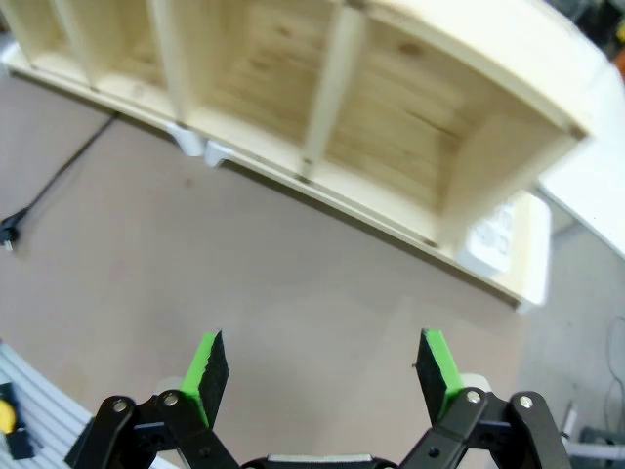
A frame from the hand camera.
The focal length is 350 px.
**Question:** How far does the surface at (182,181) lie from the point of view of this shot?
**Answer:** 49.4 cm

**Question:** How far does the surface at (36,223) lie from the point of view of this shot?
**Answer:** 42.9 cm

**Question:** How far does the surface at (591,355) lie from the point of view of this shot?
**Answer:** 155.9 cm

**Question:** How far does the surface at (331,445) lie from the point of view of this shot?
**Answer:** 41.0 cm

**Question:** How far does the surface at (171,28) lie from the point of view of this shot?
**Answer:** 30.4 cm

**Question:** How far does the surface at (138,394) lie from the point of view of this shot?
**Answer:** 38.8 cm

